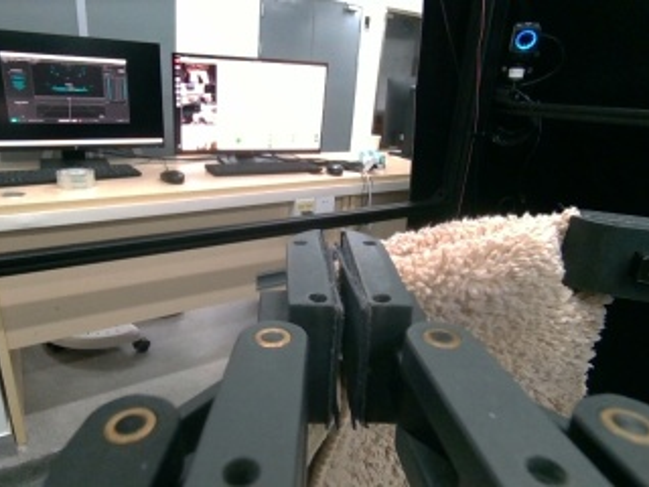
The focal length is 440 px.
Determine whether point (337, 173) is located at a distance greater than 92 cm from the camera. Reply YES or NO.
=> YES
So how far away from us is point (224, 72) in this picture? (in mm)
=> 1570 mm
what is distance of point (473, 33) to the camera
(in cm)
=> 130.9 cm
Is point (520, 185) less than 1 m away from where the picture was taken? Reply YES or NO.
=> NO
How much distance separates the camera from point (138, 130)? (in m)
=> 1.508 m
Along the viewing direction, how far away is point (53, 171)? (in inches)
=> 51.1 in
